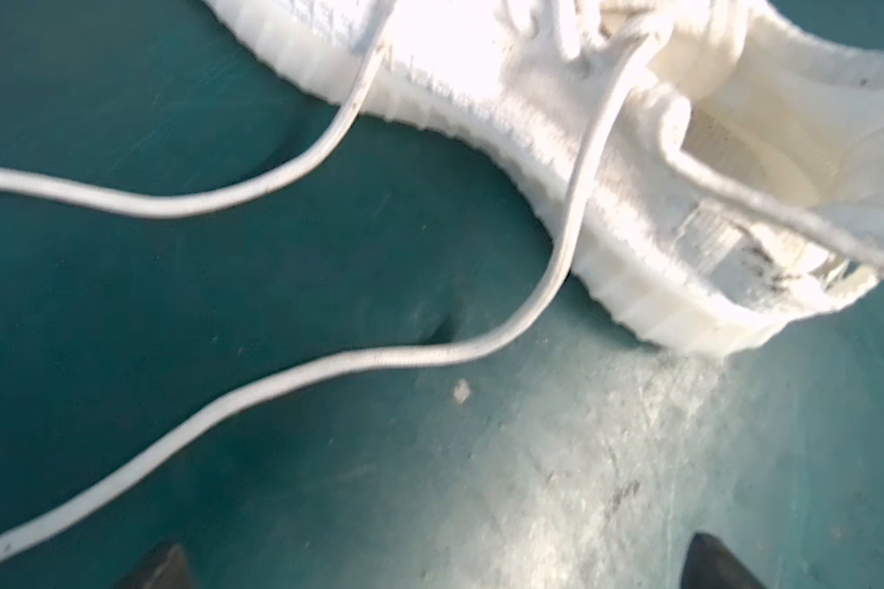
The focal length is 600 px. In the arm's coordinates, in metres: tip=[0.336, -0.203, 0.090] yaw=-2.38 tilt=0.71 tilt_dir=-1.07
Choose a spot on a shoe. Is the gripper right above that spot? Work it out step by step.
Shoe: pixel (806, 165)
Spot straight below the gripper: (364, 468)
Error right in the image: about 0.099 m
Error up in the image: about 0.071 m
Image right, in the arm's axes = (cos(yaw), sin(yaw)) = (cos(-2.38), sin(-2.38)) = (-0.724, -0.690)
Image up, in the arm's axes = (-sin(yaw), cos(yaw)) = (0.690, -0.724)
Move = error right * image right + error up * image up = 0.099 * (-0.724, -0.690) + 0.071 * (0.690, -0.724) = (-0.023, -0.120) m
Target = tip + move = (0.336, -0.203) + (-0.023, -0.120) = (0.313, -0.323) m
Distance to move = sqrt((-0.023)^2 + (-0.120)^2) = 0.122 m
Lined up (within 0.02 m)? 0.122 >= 0.02, so no
